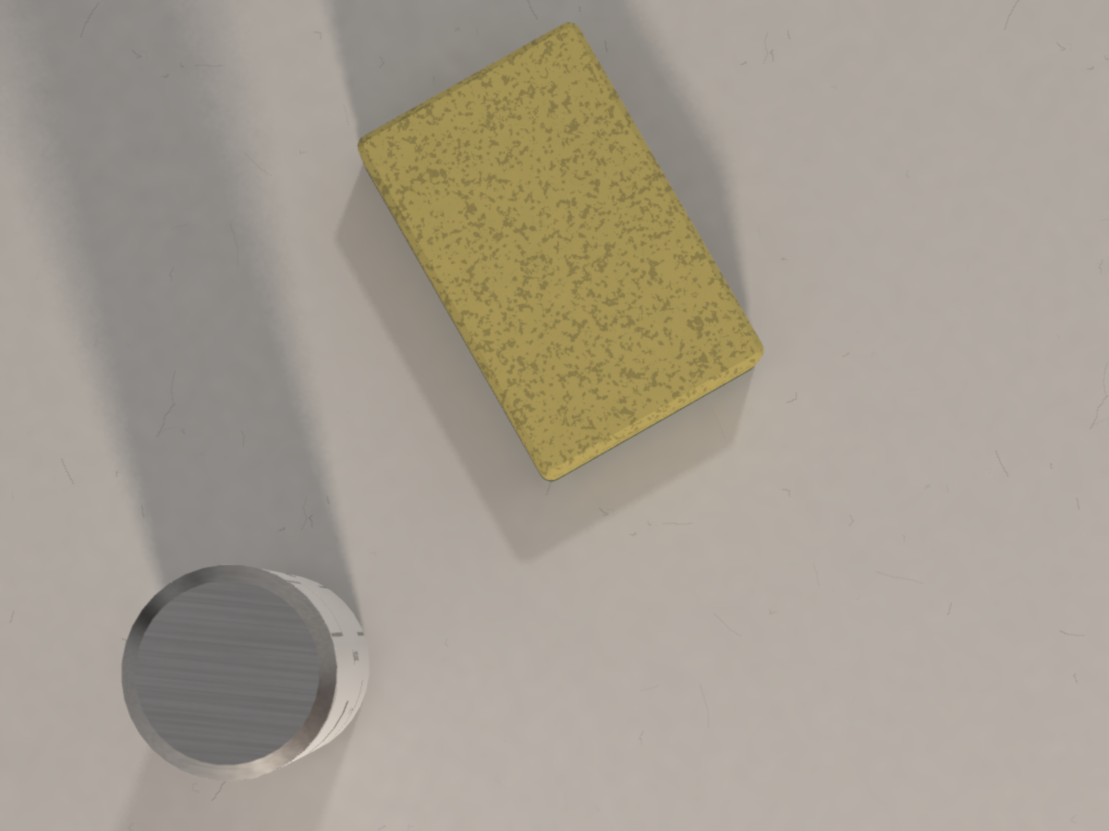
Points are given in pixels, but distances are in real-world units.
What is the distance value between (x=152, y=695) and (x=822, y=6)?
299mm

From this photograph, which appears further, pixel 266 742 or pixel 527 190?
pixel 527 190

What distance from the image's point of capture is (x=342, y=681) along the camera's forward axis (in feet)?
2.389

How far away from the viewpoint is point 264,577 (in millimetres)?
710

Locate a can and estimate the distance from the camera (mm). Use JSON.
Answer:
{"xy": [242, 670], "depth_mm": 706}

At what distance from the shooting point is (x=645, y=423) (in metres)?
0.815

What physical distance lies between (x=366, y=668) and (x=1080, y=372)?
22.5 centimetres

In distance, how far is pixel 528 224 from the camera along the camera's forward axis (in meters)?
0.818

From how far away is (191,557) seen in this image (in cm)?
84.2

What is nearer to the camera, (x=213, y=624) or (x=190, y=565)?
(x=213, y=624)

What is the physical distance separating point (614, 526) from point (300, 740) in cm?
16.4

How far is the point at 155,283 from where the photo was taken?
848 millimetres

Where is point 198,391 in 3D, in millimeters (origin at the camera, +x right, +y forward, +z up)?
(-104, 845, 7)

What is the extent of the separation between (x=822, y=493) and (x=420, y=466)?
4.64 inches

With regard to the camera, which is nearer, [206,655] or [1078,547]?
[206,655]

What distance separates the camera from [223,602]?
707mm

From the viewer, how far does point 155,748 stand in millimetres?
708

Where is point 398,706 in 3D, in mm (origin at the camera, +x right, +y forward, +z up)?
(-45, 839, -85)
